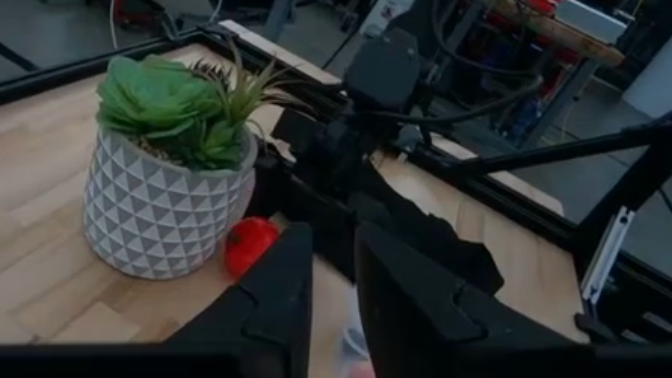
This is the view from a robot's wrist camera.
Input: In which lateral direction, left or right, does the plant pot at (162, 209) sit relative to the gripper?
Output: left
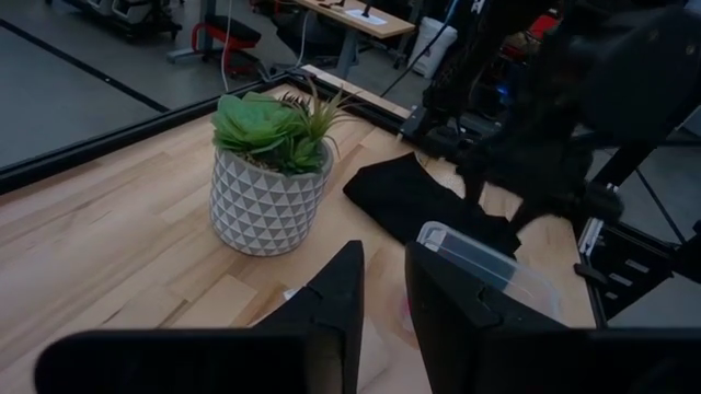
Input: In which lateral direction, left or right, does the plant pot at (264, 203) sit relative to the gripper?
Output: left
